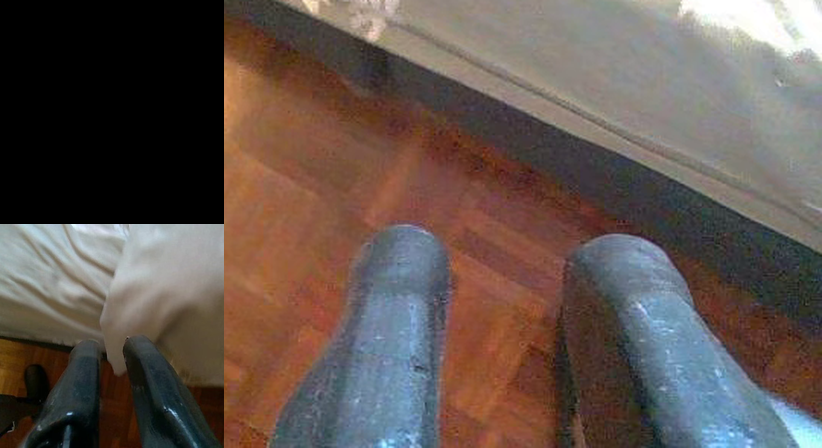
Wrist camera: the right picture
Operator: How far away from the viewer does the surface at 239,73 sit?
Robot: 64.5cm
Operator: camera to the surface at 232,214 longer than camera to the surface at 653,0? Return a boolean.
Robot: true
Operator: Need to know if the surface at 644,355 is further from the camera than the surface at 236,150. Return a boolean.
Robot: false
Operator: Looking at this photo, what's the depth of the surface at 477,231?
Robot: 68.7cm
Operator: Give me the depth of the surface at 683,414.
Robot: 6.1cm
